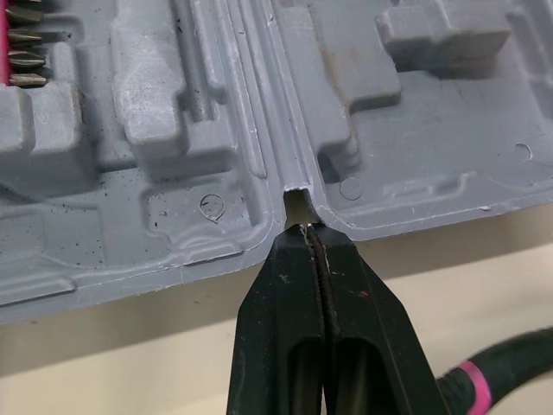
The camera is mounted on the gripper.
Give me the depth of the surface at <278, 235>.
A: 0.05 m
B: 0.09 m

B: 0.09 m

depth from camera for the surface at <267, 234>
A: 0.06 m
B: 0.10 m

B: 0.10 m

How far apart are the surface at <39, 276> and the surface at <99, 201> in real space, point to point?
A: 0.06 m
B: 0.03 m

B: 0.03 m

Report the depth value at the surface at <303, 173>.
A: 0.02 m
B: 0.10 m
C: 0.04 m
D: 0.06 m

B: 0.10 m

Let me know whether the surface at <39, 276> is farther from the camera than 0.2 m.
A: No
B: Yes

A: No

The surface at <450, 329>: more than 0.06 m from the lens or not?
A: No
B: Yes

B: Yes

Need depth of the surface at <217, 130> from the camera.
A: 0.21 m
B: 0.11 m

B: 0.11 m

